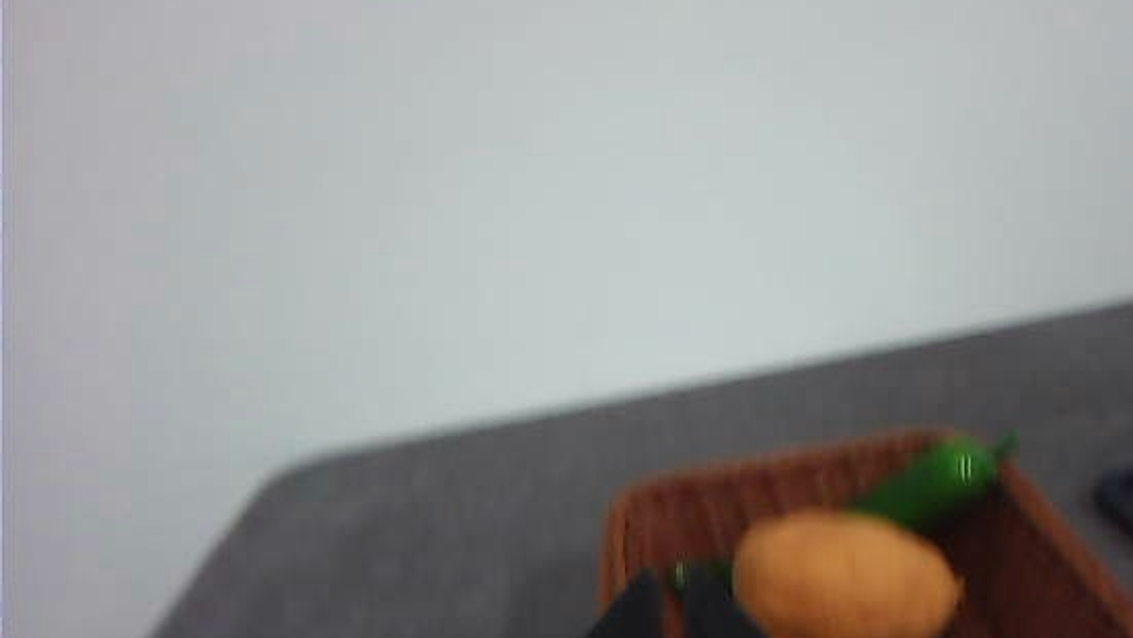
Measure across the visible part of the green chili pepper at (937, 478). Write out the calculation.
True size ≈ 2.9 cm
Endpoints: (921, 456), (959, 509)
Size in the image = √((959 - 921)² + (509 - 456)²) = 65 px
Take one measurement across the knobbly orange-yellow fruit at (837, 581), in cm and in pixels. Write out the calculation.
True size ≈ 9.1 cm
Endpoints: (740, 542), (944, 625)
Size in the image = √((944 - 740)² + (625 - 542)²) = 220 px
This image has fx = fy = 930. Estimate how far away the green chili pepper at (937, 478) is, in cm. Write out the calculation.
Depth = focal length · true size / size in the image = 930 · 2.9 / 65 = 41.5 cm
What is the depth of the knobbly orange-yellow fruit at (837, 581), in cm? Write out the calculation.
Depth = focal length · true size / size in the image = 930 · 9.1 / 220 = 38.5 cm
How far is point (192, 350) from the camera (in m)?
0.72
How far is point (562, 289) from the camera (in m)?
0.74
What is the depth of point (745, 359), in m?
0.78
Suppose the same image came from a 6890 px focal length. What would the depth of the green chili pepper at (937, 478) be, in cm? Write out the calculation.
Depth = focal length · true size / size in the image = 6890 · 2.9 / 65 = 307.4 cm
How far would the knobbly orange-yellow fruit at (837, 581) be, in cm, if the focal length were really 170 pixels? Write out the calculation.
Depth = focal length · true size / size in the image = 170 · 9.1 / 220 = 7.0 cm
